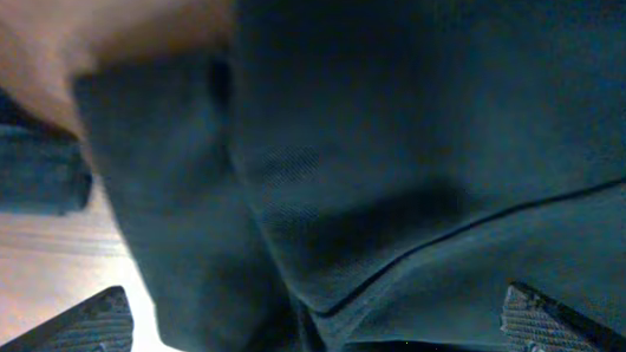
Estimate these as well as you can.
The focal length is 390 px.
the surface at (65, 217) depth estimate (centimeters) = 22.4
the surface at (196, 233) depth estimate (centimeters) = 15.4
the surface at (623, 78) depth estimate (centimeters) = 11.5
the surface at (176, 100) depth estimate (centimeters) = 13.4
